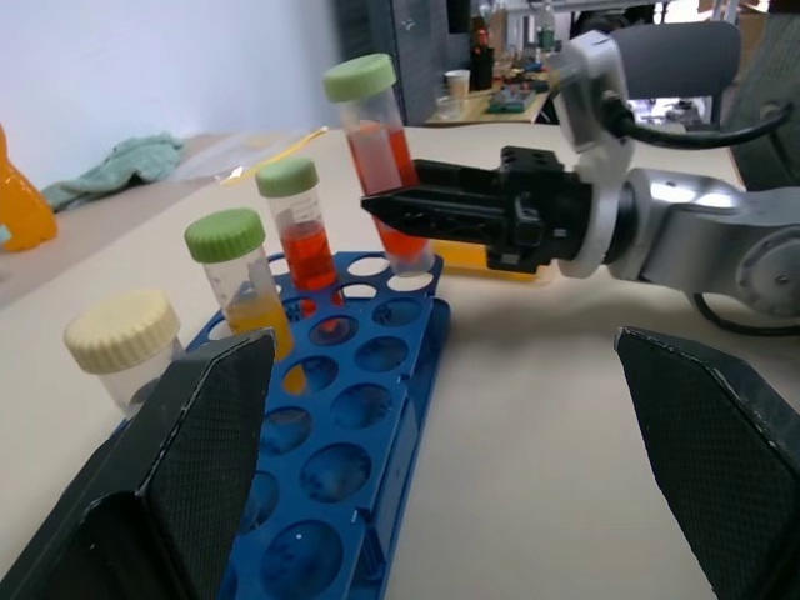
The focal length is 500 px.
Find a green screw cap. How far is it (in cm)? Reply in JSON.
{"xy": [293, 175], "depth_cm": 27.2}
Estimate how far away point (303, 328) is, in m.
0.276
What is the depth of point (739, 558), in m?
0.066
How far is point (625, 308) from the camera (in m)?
0.321
